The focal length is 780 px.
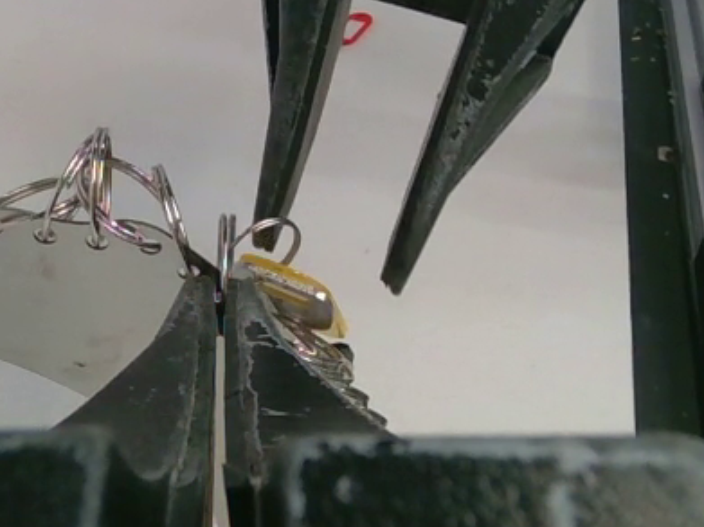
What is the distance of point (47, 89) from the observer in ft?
1.792

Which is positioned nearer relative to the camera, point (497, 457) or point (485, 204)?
point (497, 457)

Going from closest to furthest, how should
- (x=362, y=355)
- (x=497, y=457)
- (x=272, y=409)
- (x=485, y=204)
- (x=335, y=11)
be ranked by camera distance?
1. (x=497, y=457)
2. (x=272, y=409)
3. (x=335, y=11)
4. (x=362, y=355)
5. (x=485, y=204)

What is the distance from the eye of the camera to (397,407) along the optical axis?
0.379 metres

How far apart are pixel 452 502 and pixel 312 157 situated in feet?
1.564

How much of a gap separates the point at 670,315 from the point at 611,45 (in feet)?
0.838

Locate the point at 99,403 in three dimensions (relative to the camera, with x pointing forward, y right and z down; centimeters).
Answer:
(8.6, -2.8, 1.6)

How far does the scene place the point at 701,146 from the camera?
0.517 metres

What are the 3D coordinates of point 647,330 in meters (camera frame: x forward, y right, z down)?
(0.430, 0.149, 0.033)

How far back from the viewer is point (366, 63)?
1.908 feet

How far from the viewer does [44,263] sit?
0.465ft

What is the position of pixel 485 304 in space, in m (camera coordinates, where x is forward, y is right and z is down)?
(0.427, 0.068, 0.021)

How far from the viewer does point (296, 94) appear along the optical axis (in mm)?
151

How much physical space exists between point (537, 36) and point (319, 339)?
7.4cm

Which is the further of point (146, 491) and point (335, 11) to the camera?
point (335, 11)

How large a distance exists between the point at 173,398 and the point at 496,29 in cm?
9.5

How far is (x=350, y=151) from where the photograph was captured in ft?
1.670

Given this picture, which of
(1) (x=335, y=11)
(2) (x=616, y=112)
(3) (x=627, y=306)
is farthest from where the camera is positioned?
(2) (x=616, y=112)

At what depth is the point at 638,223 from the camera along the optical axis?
0.484 metres

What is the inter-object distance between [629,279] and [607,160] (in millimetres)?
98

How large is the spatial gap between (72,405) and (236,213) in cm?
15.4

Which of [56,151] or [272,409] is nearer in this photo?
[272,409]

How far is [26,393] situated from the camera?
0.368 meters
